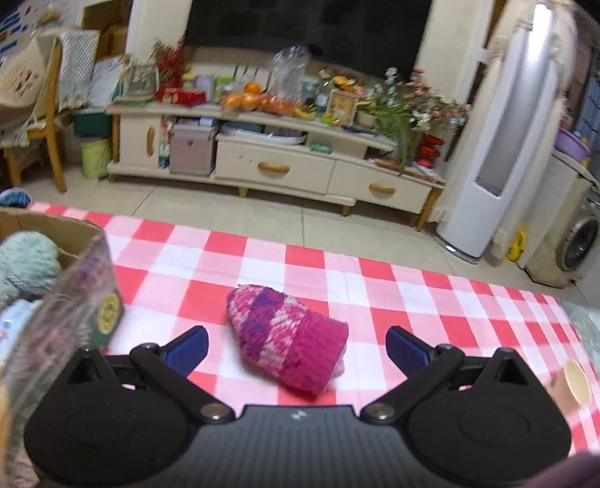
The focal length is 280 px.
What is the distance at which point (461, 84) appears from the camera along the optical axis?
44.03 inches

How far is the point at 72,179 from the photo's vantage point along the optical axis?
1144mm

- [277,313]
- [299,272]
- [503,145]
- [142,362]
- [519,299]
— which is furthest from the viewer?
[503,145]

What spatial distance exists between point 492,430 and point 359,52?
145.8cm

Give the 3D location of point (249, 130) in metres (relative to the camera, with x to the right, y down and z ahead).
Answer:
(-0.220, -0.592, 1.141)

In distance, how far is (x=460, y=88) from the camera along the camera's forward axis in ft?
3.713

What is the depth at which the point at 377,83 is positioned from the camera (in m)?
1.165

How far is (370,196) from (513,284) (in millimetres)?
1024

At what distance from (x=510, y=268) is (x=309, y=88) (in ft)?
5.190

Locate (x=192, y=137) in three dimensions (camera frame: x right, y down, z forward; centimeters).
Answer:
(-45.1, -53.4, 105.2)

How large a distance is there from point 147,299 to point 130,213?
996 millimetres

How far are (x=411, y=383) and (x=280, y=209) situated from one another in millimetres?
1241

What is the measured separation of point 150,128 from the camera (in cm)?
102.9

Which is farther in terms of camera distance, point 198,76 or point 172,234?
point 198,76

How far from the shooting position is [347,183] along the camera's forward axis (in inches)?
48.53

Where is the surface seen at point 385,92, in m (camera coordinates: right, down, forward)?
(0.429, -0.841, 1.152)

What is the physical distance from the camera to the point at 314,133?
1132mm

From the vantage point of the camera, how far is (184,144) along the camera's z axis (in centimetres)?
107.0

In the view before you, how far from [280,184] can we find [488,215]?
40.90 inches

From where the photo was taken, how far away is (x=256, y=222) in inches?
45.50

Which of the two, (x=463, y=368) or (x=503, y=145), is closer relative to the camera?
(x=463, y=368)

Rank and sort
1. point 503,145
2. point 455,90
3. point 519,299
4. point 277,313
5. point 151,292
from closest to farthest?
point 277,313 → point 151,292 → point 519,299 → point 503,145 → point 455,90

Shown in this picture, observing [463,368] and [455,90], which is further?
[455,90]
